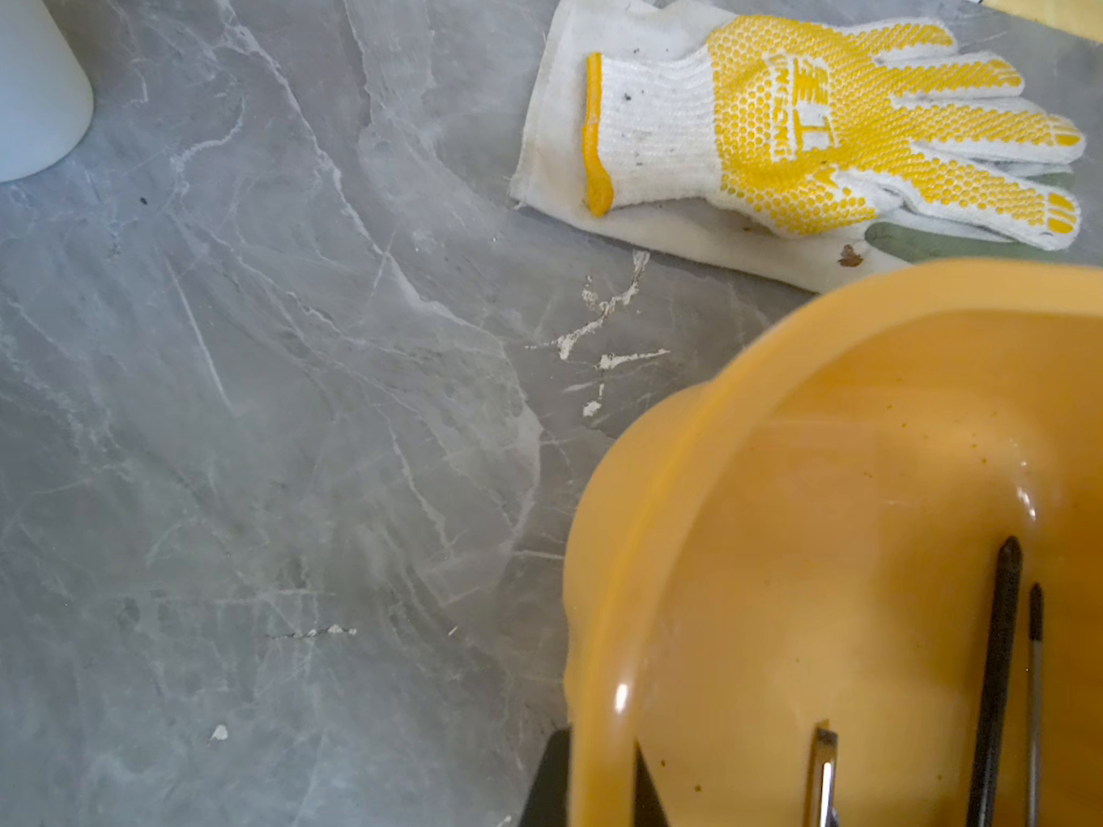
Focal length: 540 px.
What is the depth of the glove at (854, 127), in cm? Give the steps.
Real size ≈ 22.8 cm
Edges: (587, 114), (1084, 139)
Size in the image = √((1084 - 587)² + (139 - 114)²) = 498 px
Depth = focal length · real size / size in the image = 540 · 22.8 / 498 = 24.7 cm
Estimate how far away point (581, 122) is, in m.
0.23
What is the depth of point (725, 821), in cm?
14.5
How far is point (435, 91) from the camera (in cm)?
23.9
